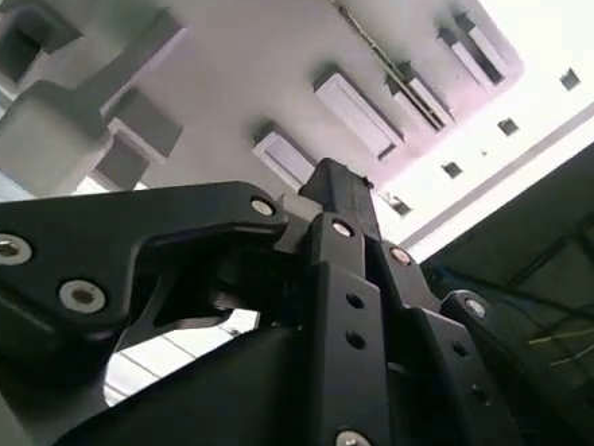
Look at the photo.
> Could you estimate how far the point at (477, 418) is from the camera?
around 7.9 centimeters
> Could you estimate how far the point at (465, 391) is from the camera?
around 8.4 centimeters
> Could you estimate how far the point at (524, 376) is from the camera?
around 10.6 centimeters
> Could you estimate how far the point at (160, 361) is from the camera?
around 42.3 centimeters
> Could you estimate how far the point at (492, 395) is from the camera?
around 8.7 centimeters
